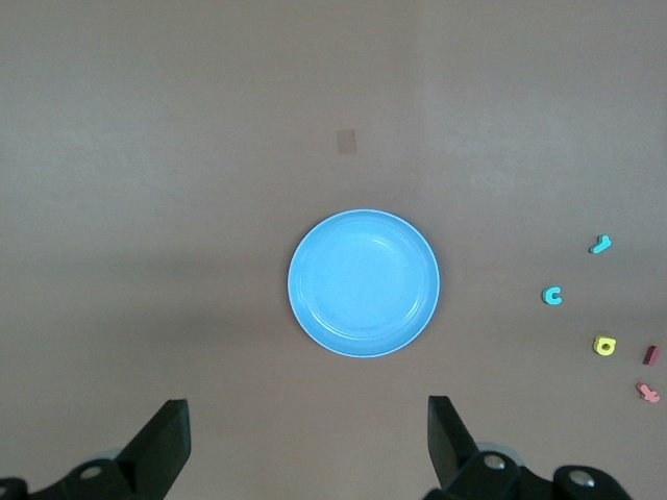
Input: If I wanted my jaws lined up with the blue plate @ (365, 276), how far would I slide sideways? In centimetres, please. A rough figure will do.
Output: 5 cm to the right
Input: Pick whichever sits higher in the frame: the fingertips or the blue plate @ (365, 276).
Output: the blue plate @ (365, 276)
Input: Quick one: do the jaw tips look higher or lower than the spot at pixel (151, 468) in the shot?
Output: higher
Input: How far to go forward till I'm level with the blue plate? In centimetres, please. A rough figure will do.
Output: 38 cm
